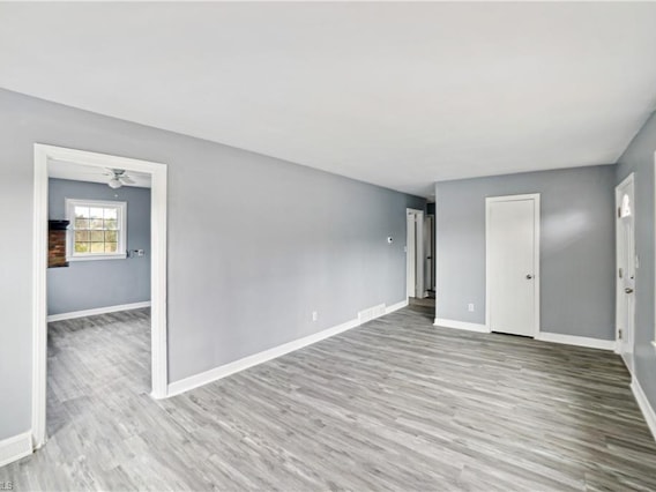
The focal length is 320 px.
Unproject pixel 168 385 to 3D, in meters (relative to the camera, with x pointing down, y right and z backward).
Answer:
(1.31, -1.51, -3.08)

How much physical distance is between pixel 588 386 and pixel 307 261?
11.2 feet

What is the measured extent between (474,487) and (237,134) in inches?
131

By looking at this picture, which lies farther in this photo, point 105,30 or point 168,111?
point 168,111

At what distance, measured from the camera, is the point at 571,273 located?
14.9 ft

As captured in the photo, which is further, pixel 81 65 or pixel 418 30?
pixel 81 65

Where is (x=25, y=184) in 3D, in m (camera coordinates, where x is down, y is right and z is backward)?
(-0.43, -2.11, -2.29)

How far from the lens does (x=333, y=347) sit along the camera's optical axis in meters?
4.49

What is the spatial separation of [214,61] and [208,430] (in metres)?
2.60

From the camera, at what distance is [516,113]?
2.59 metres

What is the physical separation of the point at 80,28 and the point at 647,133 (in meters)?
4.03

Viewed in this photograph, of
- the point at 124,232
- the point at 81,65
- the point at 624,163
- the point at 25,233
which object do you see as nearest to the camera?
the point at 81,65

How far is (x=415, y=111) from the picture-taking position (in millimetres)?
2566

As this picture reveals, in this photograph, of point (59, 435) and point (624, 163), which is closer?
point (59, 435)

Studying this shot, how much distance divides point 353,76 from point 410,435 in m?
2.57

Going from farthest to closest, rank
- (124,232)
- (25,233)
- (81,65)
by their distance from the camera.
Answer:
(124,232) → (25,233) → (81,65)

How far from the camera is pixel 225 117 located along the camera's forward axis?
2.71 m

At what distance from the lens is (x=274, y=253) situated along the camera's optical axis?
4104 millimetres

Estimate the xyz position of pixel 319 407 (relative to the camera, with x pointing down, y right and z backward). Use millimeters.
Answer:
(1433, -75, -2881)

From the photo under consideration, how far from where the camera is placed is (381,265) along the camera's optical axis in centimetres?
624

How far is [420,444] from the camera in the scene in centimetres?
234

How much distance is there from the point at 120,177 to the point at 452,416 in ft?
17.7

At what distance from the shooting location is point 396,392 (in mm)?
3151
